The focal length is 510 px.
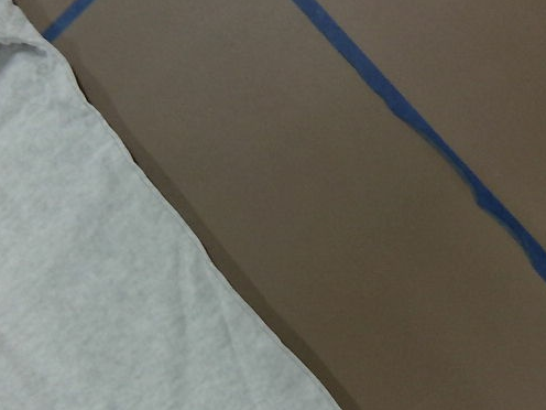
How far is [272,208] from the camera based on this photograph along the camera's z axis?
28.9 cm

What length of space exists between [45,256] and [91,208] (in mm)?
44

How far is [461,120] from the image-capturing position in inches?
10.45

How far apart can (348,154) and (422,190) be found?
4.4 centimetres

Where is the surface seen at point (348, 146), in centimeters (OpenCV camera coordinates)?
(4.2, -3.3, 28.0)

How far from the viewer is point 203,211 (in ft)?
0.98

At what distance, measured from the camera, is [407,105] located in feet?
0.90

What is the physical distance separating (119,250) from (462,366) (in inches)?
7.99

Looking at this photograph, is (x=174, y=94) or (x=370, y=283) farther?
(x=174, y=94)

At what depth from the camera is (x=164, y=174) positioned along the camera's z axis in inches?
12.07

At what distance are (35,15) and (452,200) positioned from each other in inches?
11.41

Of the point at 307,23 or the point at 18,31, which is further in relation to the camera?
the point at 18,31

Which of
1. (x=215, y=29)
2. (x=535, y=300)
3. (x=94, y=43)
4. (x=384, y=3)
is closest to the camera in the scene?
(x=535, y=300)

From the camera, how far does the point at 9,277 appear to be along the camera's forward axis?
0.33 m

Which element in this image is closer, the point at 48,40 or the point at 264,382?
the point at 264,382

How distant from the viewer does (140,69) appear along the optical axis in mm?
315

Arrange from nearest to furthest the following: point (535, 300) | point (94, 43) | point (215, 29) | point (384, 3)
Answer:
point (535, 300), point (384, 3), point (215, 29), point (94, 43)

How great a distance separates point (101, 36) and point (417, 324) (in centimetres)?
25.7

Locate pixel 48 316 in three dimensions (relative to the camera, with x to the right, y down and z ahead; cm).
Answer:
(-13.9, 6.9, 32.0)

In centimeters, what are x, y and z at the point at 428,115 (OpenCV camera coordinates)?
(8.3, -4.8, 27.0)

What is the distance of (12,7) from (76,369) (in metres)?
0.24

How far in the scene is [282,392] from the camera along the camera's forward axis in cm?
28.0

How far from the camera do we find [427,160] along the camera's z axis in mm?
269
